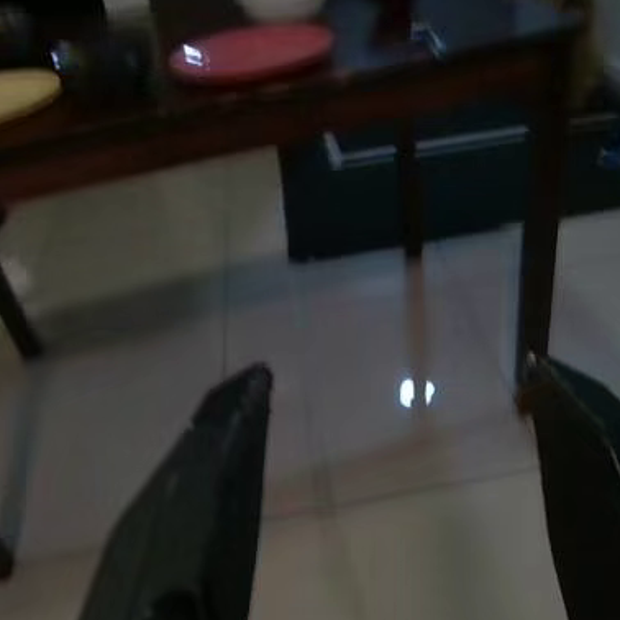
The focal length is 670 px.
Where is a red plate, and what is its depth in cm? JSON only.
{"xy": [263, 51], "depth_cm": 84.5}
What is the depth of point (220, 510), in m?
0.075
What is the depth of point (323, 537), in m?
1.005
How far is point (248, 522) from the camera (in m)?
0.087
